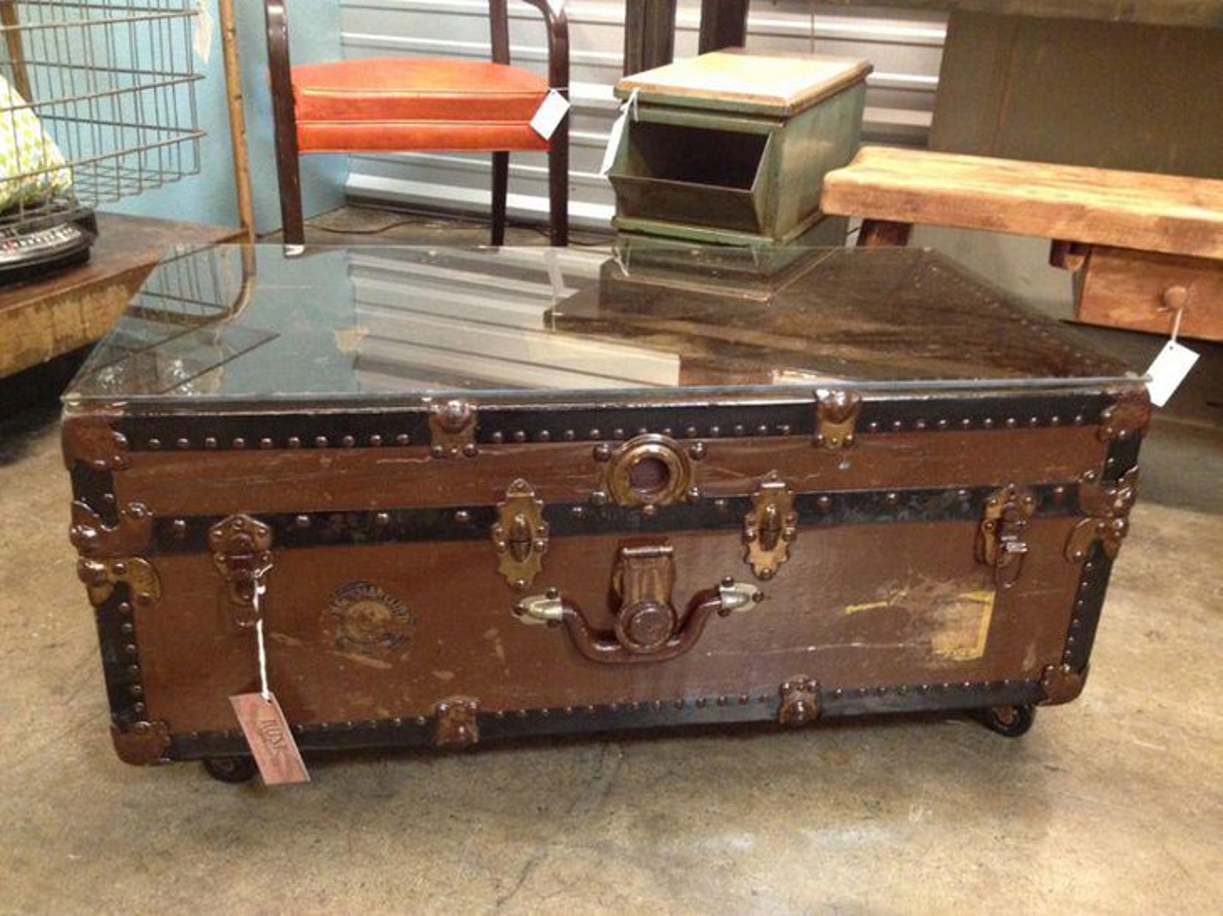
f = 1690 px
- how wide is the metal latch clasp @ [242, 563], more than 0.02 m? Answer yes or no.
- Yes.
- Does the paper price tag @ [270, 739] measure less than 0.07 m from side to side? Answer yes or no.
- Yes.
- The hanging white tag @ [617, 133] is how far from the camera?
- 2.3 m.
- The metal latch clasp @ [242, 563] is how far from the camera?
- 1.5 m.
